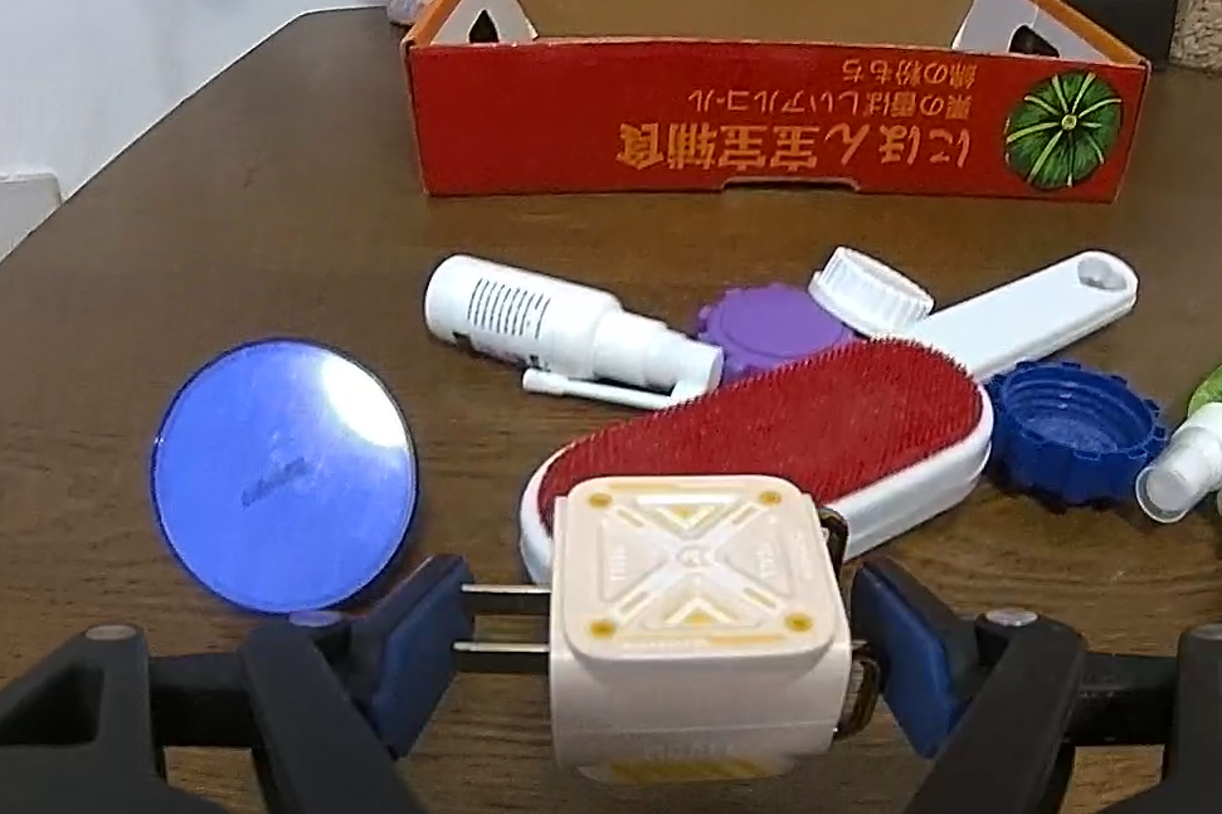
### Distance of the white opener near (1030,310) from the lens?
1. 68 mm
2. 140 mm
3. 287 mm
3. 287 mm

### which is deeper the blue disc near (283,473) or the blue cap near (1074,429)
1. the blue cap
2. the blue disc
1. the blue cap

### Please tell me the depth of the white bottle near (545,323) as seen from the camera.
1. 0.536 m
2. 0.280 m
2. 0.280 m

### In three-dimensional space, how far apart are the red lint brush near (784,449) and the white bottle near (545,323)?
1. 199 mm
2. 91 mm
2. 91 mm

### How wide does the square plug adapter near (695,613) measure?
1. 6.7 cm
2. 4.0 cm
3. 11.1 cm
2. 4.0 cm

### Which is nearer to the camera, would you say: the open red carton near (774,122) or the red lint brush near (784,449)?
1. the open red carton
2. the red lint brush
2. the red lint brush

